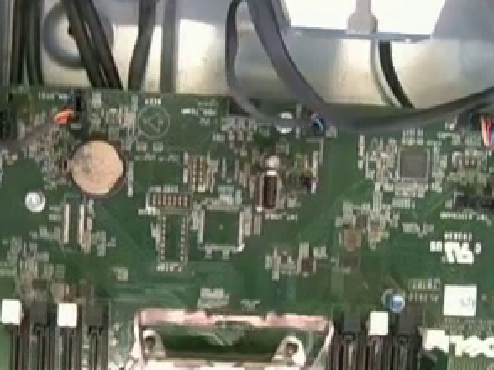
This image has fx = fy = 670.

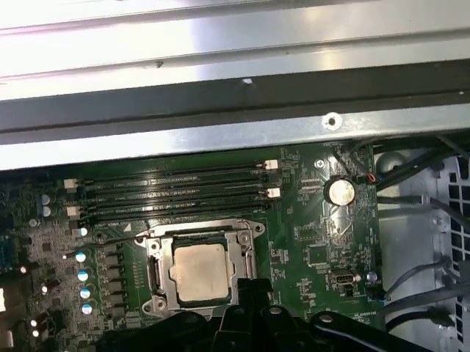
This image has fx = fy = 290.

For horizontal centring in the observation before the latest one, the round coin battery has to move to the right.
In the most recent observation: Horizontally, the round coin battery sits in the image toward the right.
